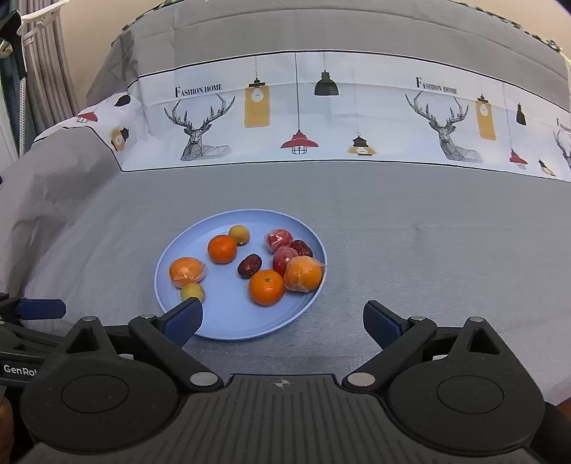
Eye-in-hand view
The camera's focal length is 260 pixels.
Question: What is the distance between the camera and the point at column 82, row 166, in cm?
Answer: It's roughly 42.5 cm from the lens.

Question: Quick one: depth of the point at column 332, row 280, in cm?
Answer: About 30.3 cm from the camera.

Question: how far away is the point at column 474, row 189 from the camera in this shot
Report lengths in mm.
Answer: 429 mm or so.

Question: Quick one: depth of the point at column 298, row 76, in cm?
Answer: 56.1 cm or so.

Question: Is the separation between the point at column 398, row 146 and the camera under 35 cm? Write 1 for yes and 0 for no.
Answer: 0

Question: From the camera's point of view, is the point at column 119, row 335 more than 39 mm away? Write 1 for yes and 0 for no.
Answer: 1

